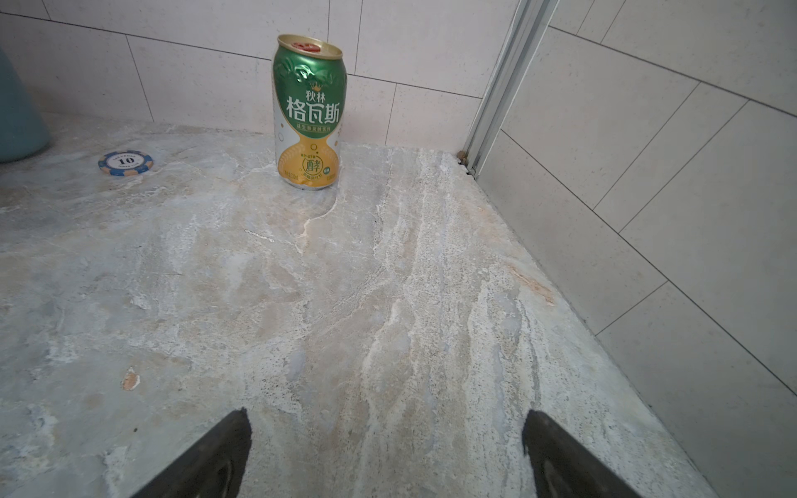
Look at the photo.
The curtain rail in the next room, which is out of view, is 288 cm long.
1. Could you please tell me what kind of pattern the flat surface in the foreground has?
Marbled, with pale streaks and veins
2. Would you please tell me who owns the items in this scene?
I'm sorry, but the photo can't tell me who owns them.
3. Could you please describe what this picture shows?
A green, white and gold drink can and a blue and white poker chip sit on a marbled stone-look surface beside tiled walls, with part of a blue-green object at the left edge and two dark gripper tips at the bottom.
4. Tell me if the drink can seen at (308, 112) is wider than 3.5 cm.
yes
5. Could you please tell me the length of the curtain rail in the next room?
288 cm
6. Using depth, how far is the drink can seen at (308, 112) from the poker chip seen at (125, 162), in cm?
18.8 cm
